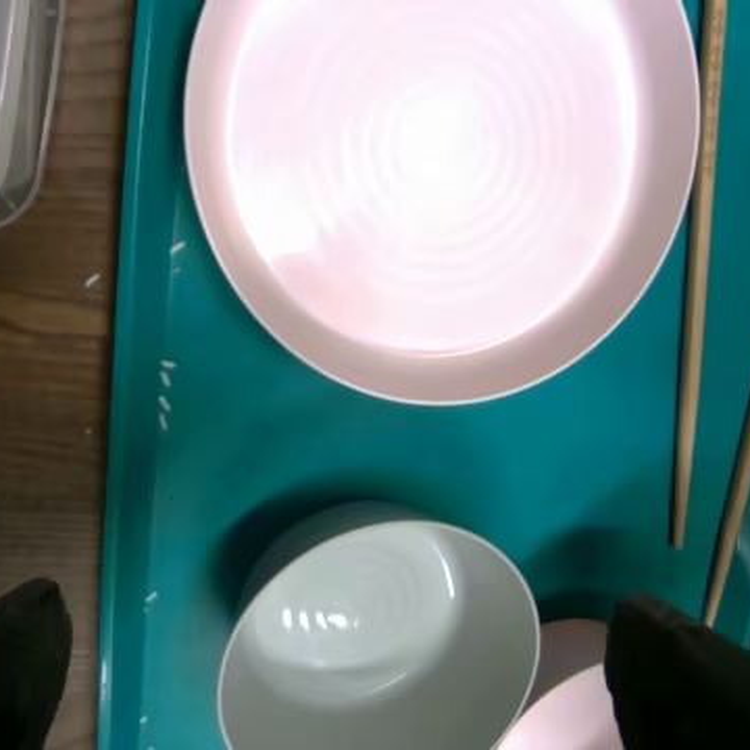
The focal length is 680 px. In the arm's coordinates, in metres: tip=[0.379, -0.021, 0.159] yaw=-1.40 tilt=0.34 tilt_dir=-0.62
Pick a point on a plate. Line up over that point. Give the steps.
Plate: pixel (444, 142)
Spot straight below the gripper: (228, 374)
Offset right in the picture ≈ 0.080 m
Offset up in the picture ≈ 0.085 m
Picture right, in the arm's axes = (cos(yaw), sin(yaw)) = (cos(-1.40), sin(-1.40)) = (0.170, -0.985)
Picture up, in the arm's axes = (-sin(yaw), cos(yaw)) = (0.985, 0.170)
Move = offset right · picture right + offset up · picture up = 0.080 · (0.170, -0.985) + 0.085 · (0.985, 0.170) = (0.097, -0.064) m
New position = tip + move = (0.379, -0.021) + (0.097, -0.064) = (0.476, -0.085) m
Distance to move = √(0.097² + (-0.064)²) = 0.116 m
Lined up already (within 0.02 m)? 0.116 ≥ 0.02, so no
